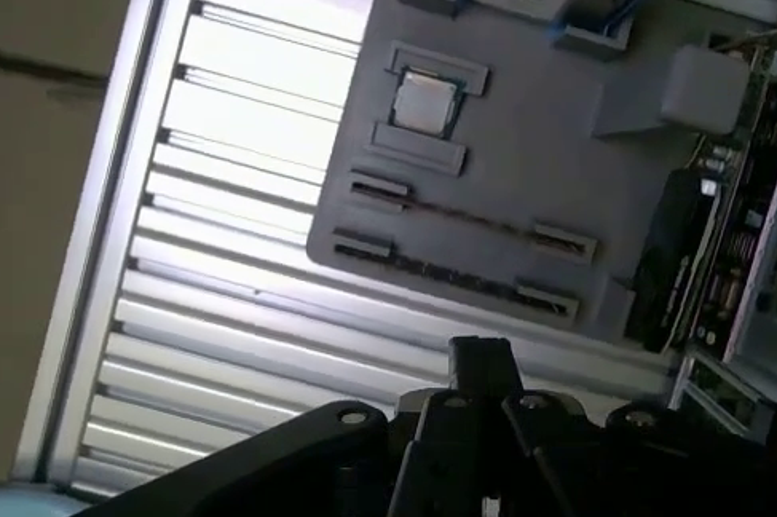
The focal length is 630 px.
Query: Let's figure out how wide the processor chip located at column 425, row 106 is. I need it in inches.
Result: 1.4
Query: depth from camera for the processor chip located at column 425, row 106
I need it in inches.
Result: 14.2
